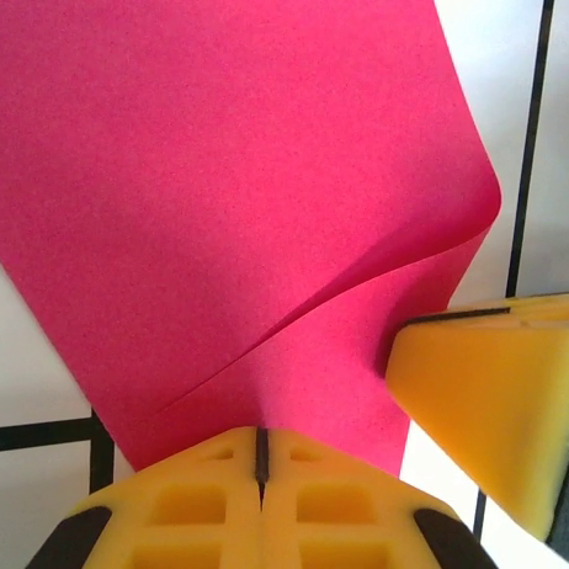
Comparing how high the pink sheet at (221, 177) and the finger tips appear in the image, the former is higher.
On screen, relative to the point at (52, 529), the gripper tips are higher.
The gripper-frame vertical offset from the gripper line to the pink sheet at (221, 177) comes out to 5.0cm up.
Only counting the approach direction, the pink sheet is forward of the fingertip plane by 1.4cm.
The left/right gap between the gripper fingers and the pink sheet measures 0.7cm to the left.
